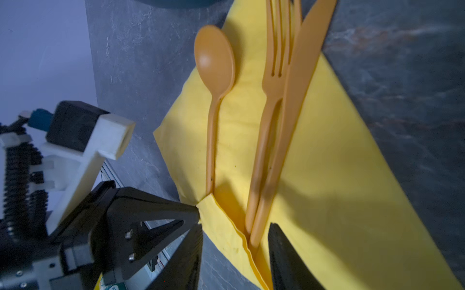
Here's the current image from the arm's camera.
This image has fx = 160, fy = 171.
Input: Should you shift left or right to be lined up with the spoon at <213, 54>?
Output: Left.
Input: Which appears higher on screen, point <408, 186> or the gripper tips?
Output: Point <408, 186>.
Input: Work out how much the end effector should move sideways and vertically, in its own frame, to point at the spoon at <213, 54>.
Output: Left: 0.013 m, up: 0.086 m.
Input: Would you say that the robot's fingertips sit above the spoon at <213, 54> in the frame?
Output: No.
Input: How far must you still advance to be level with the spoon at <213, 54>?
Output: 0.066 m.
